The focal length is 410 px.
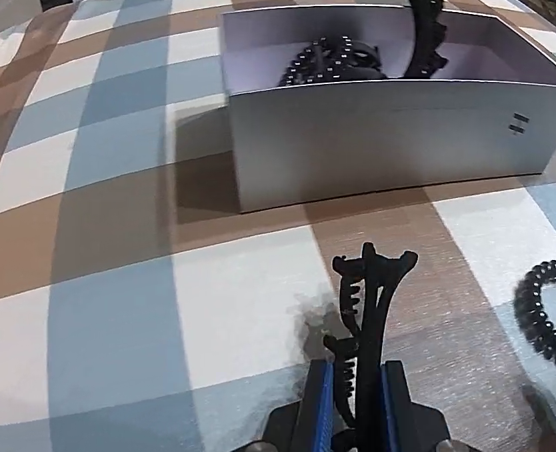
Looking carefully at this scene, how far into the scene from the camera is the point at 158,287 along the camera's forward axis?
16.9 cm

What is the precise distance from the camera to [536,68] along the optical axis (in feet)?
0.649

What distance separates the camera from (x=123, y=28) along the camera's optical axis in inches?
14.38

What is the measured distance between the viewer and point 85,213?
20.0cm

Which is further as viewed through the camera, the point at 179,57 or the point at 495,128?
the point at 179,57

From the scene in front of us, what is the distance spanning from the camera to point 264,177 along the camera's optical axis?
0.583 feet

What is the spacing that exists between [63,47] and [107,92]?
5.87 inches

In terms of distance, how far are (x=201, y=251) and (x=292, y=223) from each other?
0.043 meters

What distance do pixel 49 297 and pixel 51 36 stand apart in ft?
1.179

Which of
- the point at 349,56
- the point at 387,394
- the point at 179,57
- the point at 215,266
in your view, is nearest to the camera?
the point at 387,394

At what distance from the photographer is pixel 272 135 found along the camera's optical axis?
0.161 m

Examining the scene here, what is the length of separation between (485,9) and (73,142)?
1.545 feet

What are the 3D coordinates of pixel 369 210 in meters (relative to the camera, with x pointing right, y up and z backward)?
(0.044, 0.008, -0.193)

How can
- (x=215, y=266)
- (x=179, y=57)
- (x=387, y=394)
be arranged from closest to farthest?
(x=387, y=394)
(x=215, y=266)
(x=179, y=57)

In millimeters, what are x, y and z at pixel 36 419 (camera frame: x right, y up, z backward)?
(-102, -72, -132)

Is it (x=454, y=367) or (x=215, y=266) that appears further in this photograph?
(x=215, y=266)

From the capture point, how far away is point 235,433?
12.9 centimetres

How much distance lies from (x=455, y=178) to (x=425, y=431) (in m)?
0.156

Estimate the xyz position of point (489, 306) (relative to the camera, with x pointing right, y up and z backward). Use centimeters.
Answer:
(8.9, -3.3, -15.6)

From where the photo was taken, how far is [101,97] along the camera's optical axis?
0.275 meters

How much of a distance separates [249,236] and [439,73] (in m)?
0.183

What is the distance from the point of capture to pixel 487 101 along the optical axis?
6.44 inches
